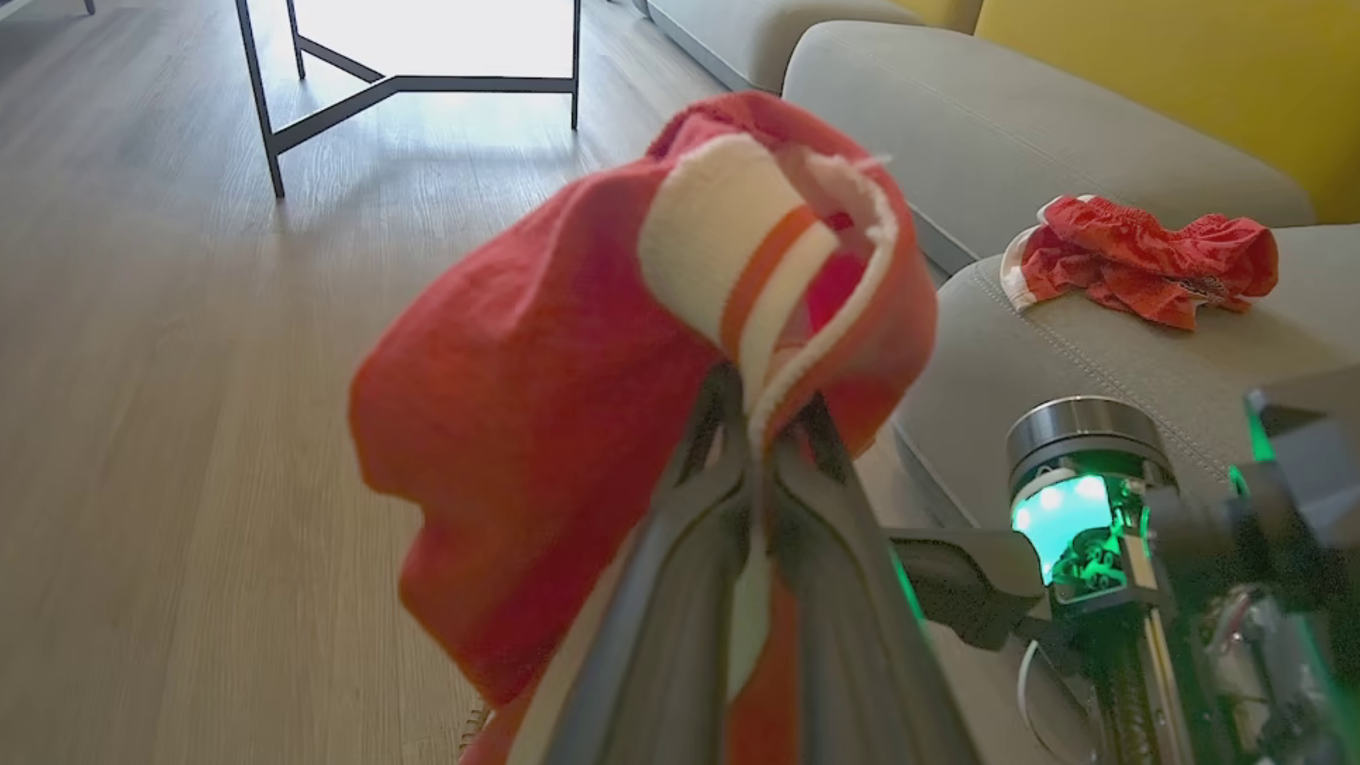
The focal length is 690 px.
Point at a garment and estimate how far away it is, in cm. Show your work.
Position in the image: (1152, 269)
Opposite edges: (1134, 311), (1146, 213)
Apparent span = sqrt((1146 - 1134)^2 + (311 - 213)^2) = 99 px
Real span ≈ 9.7 cm
Depth = focal length * real span / apparent span = 690 * 9.7 / 99 = 67.6 cm
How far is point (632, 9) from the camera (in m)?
2.956
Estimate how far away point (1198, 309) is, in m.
0.664
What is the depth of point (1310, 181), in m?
1.270
